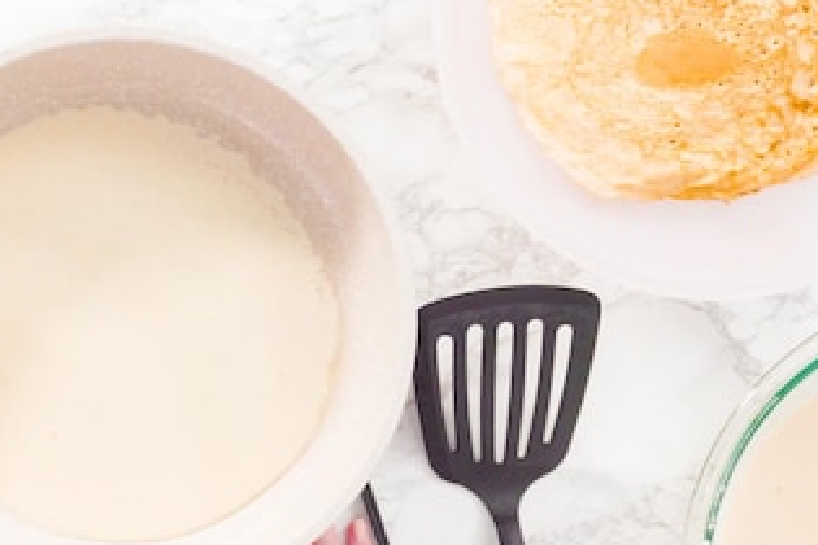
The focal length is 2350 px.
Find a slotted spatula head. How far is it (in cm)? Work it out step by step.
Pixel: (502, 385)
Edge pixels: (471, 489), (536, 286)
Span in the image = √((536 - 471)² + (489 - 286)²) = 213 px
Physical span ≈ 10.9 cm
Distance from the camera = focal length × physical span / span in the image = 2350 × 10.9 / 213 = 120.3 cm
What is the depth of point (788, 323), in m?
1.232
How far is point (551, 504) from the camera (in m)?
1.235
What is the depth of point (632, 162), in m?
1.118
